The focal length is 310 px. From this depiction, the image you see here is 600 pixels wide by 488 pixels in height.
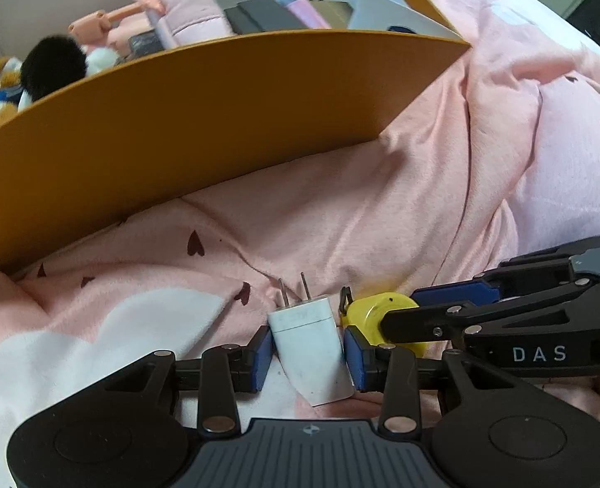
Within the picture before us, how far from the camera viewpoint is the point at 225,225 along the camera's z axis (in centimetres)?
17.2

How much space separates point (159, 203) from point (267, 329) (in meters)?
0.094

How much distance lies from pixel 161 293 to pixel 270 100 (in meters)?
0.099

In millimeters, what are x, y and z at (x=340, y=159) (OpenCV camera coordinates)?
(26, -56, 198)

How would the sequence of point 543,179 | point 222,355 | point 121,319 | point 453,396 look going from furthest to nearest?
point 543,179
point 121,319
point 222,355
point 453,396

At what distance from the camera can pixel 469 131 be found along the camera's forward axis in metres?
0.201

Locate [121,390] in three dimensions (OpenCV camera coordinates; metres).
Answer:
(-0.053, 0.042, 0.073)

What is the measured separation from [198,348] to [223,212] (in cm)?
7.9

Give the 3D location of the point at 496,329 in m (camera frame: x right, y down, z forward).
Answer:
(0.071, 0.030, 0.093)

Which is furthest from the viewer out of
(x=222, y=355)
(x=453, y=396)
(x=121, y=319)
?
(x=121, y=319)

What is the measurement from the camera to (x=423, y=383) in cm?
9.0

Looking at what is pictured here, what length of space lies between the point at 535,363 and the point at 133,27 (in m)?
0.294

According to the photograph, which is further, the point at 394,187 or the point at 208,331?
the point at 394,187

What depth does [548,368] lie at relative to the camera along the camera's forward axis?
7.3 centimetres

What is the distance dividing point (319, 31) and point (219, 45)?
0.034m

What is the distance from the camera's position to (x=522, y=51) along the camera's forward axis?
185mm

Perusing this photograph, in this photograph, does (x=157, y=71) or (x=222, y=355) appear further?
(x=222, y=355)

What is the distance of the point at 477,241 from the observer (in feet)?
0.604

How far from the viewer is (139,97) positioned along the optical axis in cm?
8.3

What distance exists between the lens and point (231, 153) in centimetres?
15.1

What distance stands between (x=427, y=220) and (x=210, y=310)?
5.44 inches

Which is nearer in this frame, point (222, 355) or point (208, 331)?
point (222, 355)

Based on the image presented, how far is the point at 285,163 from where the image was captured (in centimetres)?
19.1
